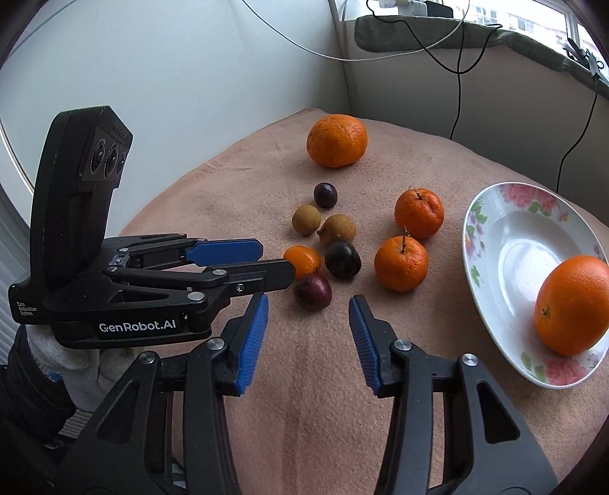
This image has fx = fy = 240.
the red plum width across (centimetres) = 2.4
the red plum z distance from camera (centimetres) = 14.6
